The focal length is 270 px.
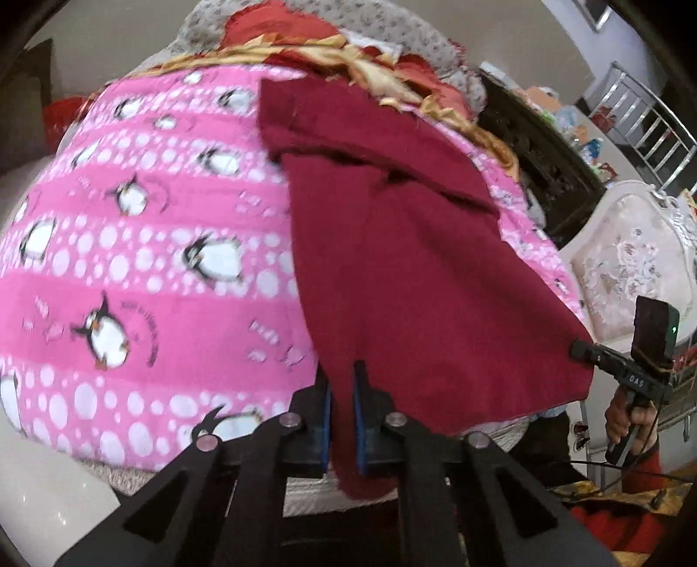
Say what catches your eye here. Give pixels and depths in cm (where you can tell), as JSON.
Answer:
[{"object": "white padded chair", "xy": [632, 262]}, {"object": "pink penguin bedspread", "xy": [131, 262], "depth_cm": 17.1}, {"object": "dark red garment", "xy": [414, 262], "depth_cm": 25.3}]

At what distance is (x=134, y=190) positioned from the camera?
7.61 inches

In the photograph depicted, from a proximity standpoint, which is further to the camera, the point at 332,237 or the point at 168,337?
the point at 332,237

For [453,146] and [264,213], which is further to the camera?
[453,146]

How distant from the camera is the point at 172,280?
0.184 metres

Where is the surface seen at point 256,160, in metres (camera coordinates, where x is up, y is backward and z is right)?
(0.165, -0.279, -0.096)

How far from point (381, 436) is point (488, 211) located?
0.402 meters

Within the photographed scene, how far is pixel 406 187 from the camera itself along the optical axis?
31.0cm

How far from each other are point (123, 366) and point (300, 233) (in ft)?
0.574

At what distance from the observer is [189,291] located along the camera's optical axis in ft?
0.612

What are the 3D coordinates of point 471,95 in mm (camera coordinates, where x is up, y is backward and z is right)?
(962, -874, 640)

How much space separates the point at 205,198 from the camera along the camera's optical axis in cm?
22.9

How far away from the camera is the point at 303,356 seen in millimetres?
200

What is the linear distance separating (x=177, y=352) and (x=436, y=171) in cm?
38.7

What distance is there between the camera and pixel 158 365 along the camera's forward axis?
0.152 meters

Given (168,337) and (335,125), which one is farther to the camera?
(335,125)

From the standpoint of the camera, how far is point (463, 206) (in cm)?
34.7

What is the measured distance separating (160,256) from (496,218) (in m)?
0.453
